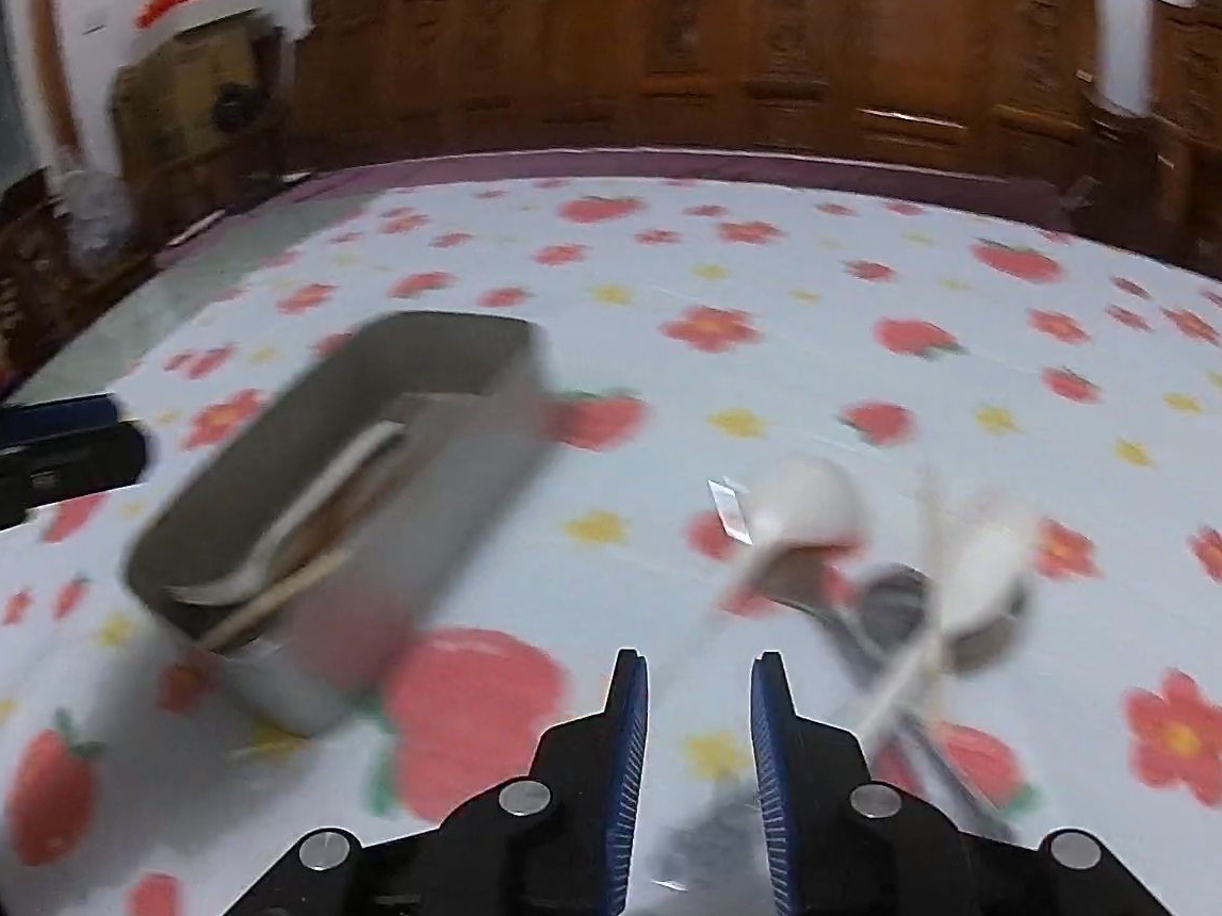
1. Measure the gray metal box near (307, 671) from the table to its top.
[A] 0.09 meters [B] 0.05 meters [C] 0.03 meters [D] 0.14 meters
[B] 0.05 meters
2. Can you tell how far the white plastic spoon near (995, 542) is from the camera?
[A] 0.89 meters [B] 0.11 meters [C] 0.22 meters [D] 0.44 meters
[C] 0.22 meters
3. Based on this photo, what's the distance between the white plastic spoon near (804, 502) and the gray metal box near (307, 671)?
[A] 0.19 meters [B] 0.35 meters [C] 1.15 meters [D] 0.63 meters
[A] 0.19 meters
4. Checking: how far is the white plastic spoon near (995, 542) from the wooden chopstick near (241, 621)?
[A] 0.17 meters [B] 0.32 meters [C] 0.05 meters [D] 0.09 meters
[B] 0.32 meters
